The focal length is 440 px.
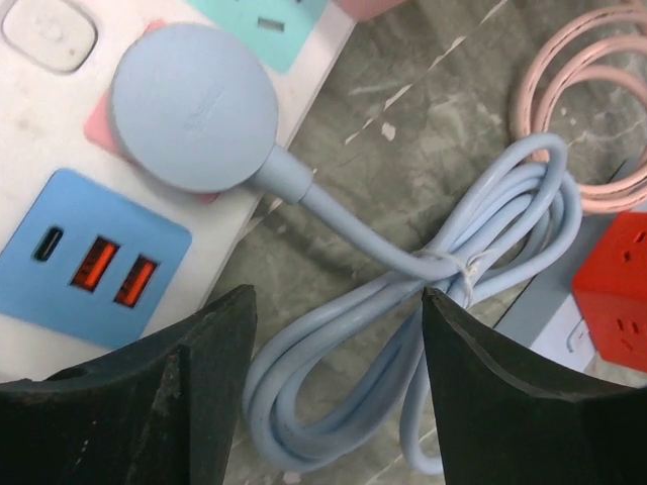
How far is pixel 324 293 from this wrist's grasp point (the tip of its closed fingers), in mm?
23

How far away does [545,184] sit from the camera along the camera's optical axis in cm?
18.9

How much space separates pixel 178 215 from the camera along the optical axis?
115mm

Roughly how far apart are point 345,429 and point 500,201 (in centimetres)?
11.2

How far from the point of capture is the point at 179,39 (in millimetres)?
95

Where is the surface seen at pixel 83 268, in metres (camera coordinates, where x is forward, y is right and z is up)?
(0.105, -0.056, -0.006)

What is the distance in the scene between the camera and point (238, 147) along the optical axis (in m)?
0.103

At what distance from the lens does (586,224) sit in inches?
8.88

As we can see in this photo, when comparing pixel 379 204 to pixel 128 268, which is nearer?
pixel 128 268

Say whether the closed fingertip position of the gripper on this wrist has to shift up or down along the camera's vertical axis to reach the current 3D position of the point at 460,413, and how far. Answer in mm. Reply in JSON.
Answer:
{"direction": "down", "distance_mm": 18}

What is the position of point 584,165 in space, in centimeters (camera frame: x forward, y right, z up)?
(24.6, 15.4, 4.5)

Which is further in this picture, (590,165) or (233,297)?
(590,165)

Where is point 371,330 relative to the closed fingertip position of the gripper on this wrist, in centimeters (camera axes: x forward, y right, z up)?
(3.4, 1.6, -1.9)

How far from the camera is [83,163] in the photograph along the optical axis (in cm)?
10.4

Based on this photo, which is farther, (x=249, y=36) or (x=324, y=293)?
(x=324, y=293)

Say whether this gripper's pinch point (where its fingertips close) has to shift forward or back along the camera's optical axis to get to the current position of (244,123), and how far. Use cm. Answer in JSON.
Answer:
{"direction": "back", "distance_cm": 4.6}

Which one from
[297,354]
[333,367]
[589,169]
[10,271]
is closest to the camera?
[10,271]

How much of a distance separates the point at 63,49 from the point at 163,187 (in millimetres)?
36

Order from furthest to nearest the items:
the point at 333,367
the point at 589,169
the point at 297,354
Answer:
the point at 589,169 > the point at 333,367 > the point at 297,354

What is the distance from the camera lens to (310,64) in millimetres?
128

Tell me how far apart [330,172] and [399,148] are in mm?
35

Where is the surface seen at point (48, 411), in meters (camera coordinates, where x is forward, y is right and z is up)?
(0.054, -0.033, -0.020)

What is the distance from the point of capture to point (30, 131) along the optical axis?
0.099 metres

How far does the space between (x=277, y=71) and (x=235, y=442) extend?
0.126 meters

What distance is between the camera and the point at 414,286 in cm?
16.6

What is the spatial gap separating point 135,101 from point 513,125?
180 millimetres

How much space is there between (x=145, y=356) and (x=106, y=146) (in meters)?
0.050
